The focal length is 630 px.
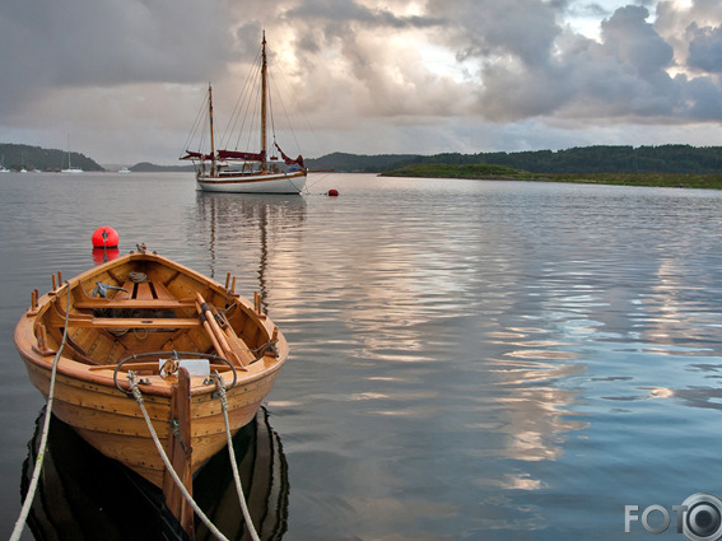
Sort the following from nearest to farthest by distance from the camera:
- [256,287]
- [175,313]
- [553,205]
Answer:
[175,313] < [256,287] < [553,205]

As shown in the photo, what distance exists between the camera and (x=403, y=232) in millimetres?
37971

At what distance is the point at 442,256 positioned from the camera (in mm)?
26753

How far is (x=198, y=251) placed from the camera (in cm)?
2787

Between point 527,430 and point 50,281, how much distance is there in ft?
52.8

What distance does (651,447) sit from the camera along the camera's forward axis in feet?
26.7

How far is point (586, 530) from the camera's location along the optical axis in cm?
640

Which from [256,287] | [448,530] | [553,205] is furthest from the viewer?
[553,205]

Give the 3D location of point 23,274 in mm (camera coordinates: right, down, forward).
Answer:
(-11073, 126, 20578)

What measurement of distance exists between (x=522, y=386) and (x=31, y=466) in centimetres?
721

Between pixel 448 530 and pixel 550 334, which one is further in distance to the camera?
pixel 550 334

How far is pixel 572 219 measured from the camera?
51583mm

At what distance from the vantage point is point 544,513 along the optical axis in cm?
665

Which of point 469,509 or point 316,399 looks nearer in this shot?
point 469,509

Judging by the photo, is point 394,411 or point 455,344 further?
point 455,344

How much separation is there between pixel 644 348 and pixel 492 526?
7.78 m

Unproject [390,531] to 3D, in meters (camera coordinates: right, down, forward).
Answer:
(0.29, 2.60, 6.31)

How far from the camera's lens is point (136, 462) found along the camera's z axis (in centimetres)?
624

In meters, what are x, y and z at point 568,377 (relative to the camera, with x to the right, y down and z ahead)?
(3.53, 1.82, 10.82)

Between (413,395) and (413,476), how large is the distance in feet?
8.46

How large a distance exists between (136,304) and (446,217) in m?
42.9

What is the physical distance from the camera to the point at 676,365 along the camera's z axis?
38.1ft

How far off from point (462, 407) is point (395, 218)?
41.1 metres
